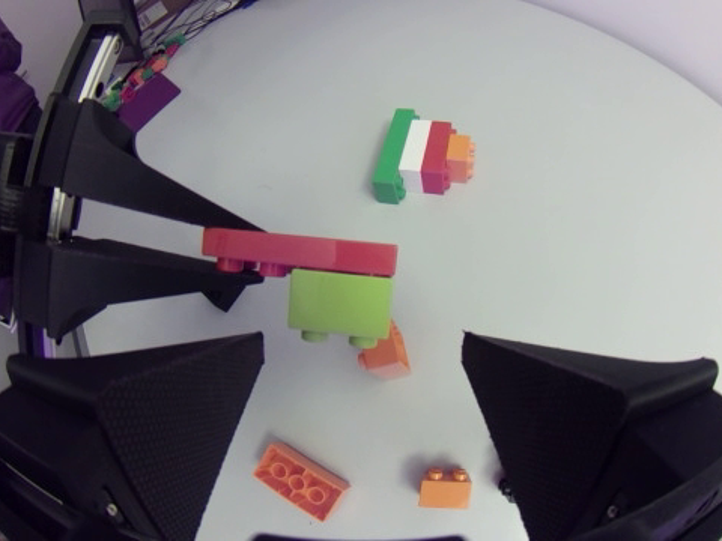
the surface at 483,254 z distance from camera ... 10 in
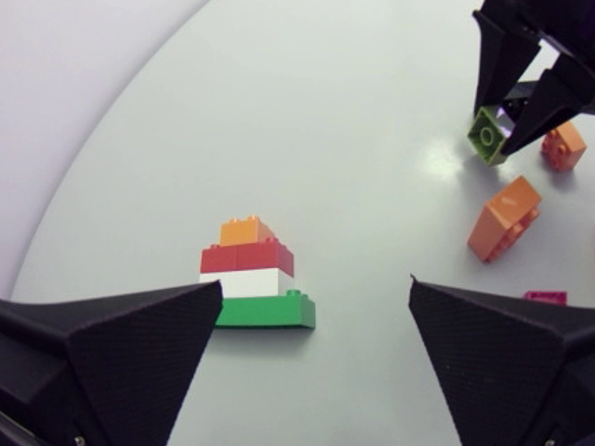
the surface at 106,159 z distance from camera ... 16 in
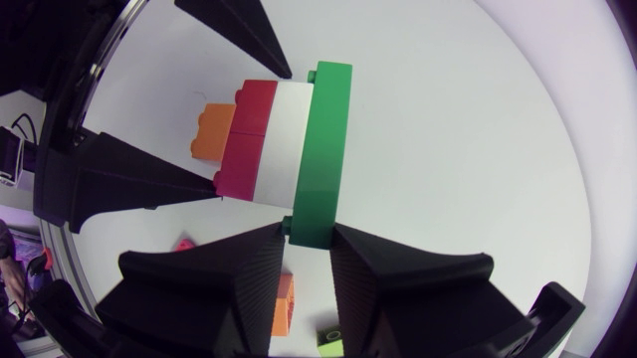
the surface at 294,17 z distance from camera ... 10 in
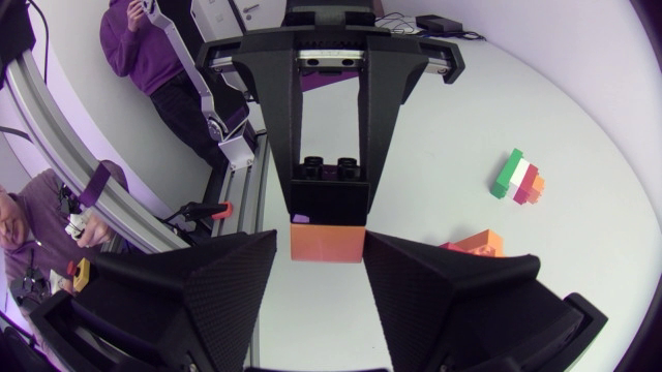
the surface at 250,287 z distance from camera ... 3 in
